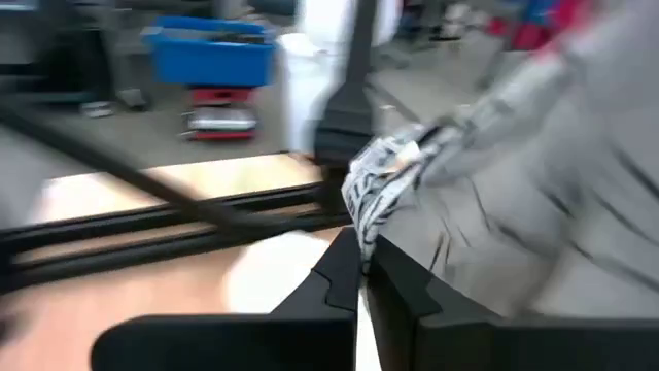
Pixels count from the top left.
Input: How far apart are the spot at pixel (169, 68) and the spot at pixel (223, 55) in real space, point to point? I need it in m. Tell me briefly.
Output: ~0.26 meters
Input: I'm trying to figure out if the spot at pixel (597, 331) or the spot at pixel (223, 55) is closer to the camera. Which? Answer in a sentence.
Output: It's the spot at pixel (597, 331).
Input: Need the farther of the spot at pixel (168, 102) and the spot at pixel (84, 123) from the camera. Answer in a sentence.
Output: It's the spot at pixel (168, 102).
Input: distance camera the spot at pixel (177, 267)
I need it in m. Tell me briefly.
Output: Depth: 0.37 meters.
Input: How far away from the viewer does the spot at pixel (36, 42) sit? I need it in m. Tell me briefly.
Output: About 1.78 meters.
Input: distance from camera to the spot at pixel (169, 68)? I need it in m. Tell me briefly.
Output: Estimated at 1.55 meters.
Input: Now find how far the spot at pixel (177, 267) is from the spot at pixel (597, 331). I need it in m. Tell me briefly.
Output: roughly 0.40 meters
